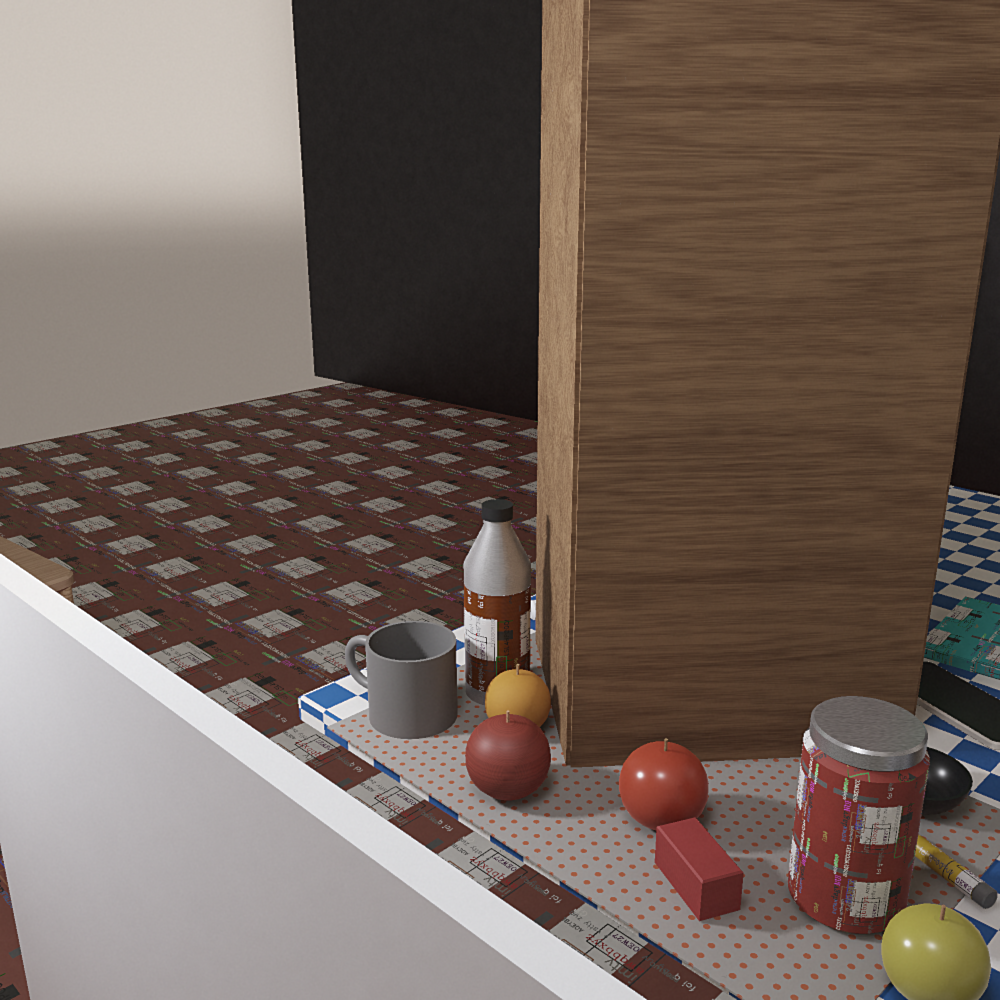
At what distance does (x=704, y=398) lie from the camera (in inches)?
31.59

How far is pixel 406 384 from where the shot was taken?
19.022 ft

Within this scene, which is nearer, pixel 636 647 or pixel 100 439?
pixel 636 647

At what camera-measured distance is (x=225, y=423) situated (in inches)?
205.36

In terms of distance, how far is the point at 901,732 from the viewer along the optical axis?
686 mm

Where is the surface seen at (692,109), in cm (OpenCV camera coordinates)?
(13.8, -28.0, 73.2)

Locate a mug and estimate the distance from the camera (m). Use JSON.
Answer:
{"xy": [408, 685], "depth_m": 0.929}

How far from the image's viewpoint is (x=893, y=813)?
67.4cm

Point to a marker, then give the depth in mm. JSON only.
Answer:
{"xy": [955, 873], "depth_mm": 752}

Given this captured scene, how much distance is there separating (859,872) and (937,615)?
0.590m

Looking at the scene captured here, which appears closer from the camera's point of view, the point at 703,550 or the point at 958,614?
the point at 703,550

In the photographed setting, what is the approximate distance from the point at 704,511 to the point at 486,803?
30.3 cm

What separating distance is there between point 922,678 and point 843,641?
21.5cm

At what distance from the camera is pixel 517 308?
5148 millimetres

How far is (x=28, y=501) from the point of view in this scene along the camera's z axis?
4069 millimetres

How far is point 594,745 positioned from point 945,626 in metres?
0.489

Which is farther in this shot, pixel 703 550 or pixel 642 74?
pixel 703 550

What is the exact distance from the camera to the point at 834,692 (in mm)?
900

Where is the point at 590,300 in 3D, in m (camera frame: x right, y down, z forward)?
(0.068, -0.151, 0.771)
